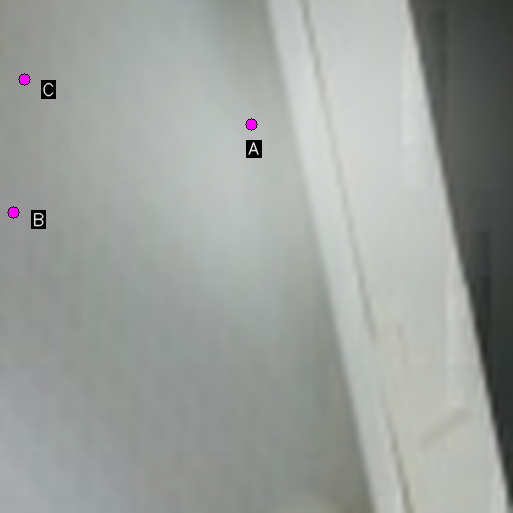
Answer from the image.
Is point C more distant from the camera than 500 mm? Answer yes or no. no
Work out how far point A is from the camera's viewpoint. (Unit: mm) 207 mm
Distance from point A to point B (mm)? 58 mm
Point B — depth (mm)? 207 mm
